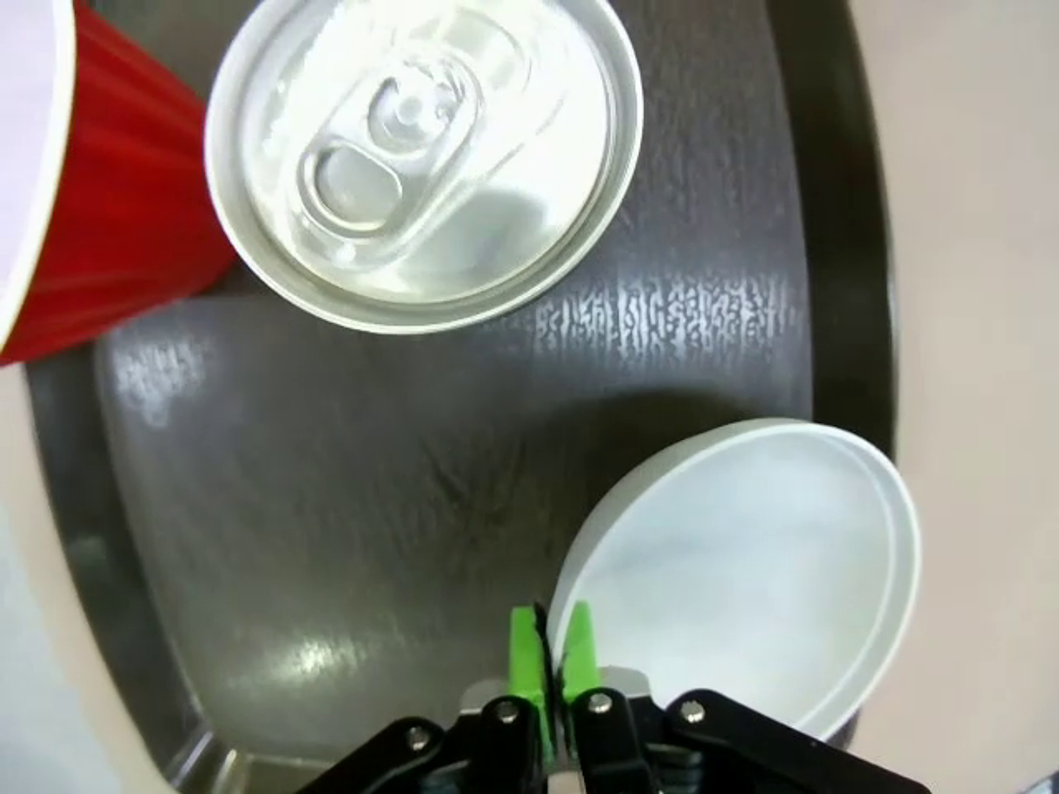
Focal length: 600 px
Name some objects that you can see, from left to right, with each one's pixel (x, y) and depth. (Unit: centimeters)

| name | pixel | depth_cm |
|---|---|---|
| red plastic cup | [133, 227] | 10.0 |
| dark metal tray | [288, 535] | 19.1 |
| silver soda can | [383, 166] | 6.0 |

